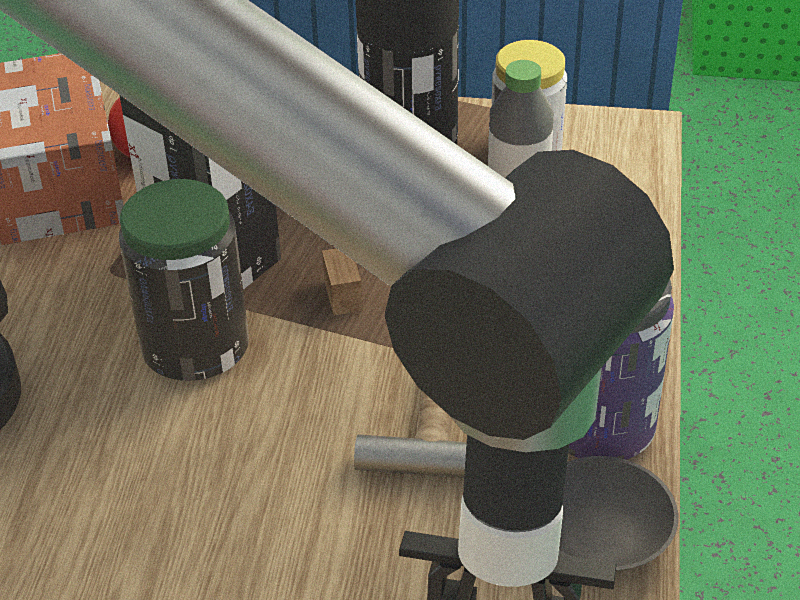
Prompt: Depth to the bowl @ 616,512, please. Measure in inches. Tell me briefly.
Response: Roughly 42.1 inches.

Prompt: What's the camera's distance to the block @ 342,282? Measure in inches. Tell me briefly.
Response: Maybe 47.6 inches.

Prompt: Taking depth into account, what's the distance between the jar @ 184,279 and the bowl @ 616,512? Measure in inches. Tell me briefly.
Response: Estimated: 14.2 inches.

